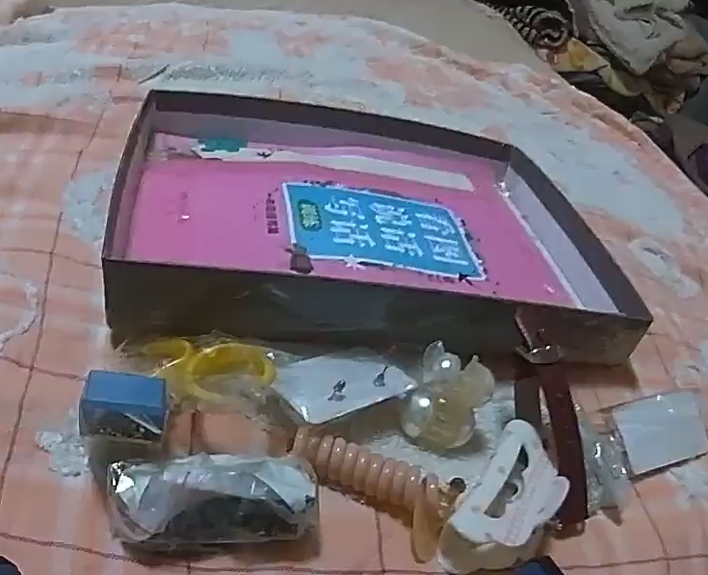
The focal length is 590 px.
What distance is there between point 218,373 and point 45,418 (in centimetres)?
7.6

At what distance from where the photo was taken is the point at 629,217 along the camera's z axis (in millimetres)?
554

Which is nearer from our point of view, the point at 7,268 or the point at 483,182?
the point at 7,268

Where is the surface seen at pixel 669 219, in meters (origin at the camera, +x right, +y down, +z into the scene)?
(0.350, -0.089, 0.591)

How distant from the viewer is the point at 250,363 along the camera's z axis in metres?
0.241

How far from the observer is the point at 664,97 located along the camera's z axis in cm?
174.9

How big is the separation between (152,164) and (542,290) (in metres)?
0.274

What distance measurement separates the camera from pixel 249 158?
422 millimetres

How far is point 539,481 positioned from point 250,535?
127mm

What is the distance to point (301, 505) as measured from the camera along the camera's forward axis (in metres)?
0.197

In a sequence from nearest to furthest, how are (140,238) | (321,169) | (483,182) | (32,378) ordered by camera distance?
(32,378)
(140,238)
(321,169)
(483,182)

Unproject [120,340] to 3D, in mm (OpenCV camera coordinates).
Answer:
(-107, 23, 260)

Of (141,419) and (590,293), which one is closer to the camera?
(141,419)

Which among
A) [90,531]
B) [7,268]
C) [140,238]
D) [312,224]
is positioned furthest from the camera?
[312,224]

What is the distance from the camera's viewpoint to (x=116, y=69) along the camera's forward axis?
513mm

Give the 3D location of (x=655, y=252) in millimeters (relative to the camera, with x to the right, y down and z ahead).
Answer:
(281, -43, 504)

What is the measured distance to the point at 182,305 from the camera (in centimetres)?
25.8

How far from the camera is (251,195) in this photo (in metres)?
0.377

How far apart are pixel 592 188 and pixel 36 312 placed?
20.96 inches

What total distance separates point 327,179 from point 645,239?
0.313m

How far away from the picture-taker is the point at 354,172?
1.461ft

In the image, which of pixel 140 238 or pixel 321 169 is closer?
pixel 140 238

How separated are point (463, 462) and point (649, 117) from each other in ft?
5.980
